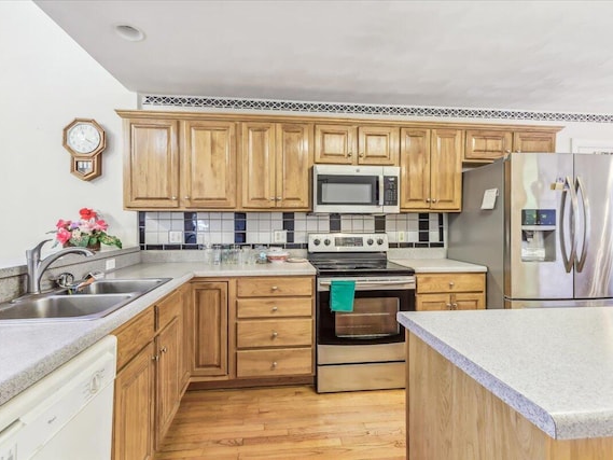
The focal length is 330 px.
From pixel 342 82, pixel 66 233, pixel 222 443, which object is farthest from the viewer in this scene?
pixel 342 82

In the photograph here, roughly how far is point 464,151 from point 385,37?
134 centimetres

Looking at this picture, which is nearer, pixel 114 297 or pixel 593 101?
pixel 114 297

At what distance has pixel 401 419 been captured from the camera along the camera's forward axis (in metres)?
2.08

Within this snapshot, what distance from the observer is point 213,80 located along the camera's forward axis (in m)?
2.57

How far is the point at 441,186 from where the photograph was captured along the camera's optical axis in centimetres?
289

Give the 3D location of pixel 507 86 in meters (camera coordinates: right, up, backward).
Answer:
(1.65, 1.18, -2.74)

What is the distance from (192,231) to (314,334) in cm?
138

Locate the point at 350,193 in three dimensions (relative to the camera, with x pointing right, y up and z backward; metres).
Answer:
(0.36, 0.30, -2.71)

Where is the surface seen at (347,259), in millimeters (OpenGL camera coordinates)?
(364, -260, -2971)

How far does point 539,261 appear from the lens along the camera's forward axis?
96.7 inches

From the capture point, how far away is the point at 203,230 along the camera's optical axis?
9.56ft

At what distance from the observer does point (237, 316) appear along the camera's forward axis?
236cm

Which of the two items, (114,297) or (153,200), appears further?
(153,200)

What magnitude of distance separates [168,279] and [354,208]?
4.94 feet

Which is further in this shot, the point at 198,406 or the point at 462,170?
the point at 462,170

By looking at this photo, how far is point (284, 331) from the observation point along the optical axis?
2.39 metres

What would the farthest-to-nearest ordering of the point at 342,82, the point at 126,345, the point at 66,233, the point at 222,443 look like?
the point at 342,82 → the point at 66,233 → the point at 222,443 → the point at 126,345

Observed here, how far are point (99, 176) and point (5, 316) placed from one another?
5.92 feet

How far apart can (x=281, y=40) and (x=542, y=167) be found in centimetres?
204

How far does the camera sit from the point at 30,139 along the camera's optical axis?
8.83 feet

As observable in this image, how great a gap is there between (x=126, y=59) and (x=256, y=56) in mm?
891

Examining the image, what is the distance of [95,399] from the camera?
95cm
